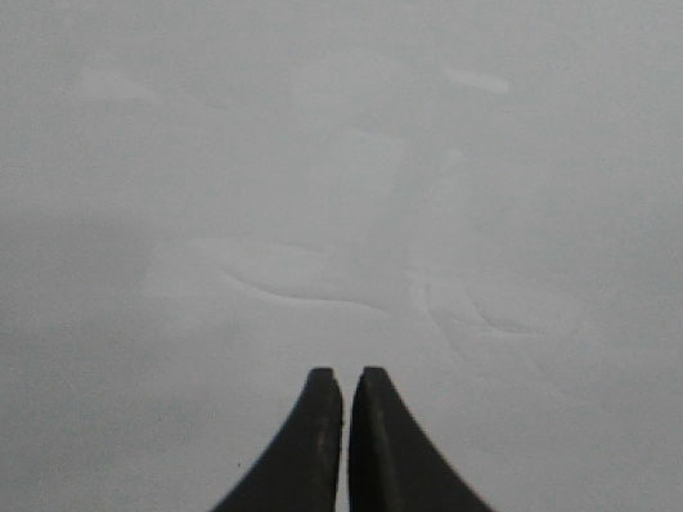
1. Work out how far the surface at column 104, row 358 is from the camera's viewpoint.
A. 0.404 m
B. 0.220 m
B
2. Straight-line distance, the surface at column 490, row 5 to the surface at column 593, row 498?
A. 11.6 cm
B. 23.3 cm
B
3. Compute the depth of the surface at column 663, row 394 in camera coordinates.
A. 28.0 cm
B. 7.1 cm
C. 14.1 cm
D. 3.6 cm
A
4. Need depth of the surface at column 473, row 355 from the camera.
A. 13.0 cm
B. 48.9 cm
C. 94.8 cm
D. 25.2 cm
D
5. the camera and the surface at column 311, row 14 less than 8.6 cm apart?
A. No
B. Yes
A
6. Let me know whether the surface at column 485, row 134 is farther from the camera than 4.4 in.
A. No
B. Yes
B
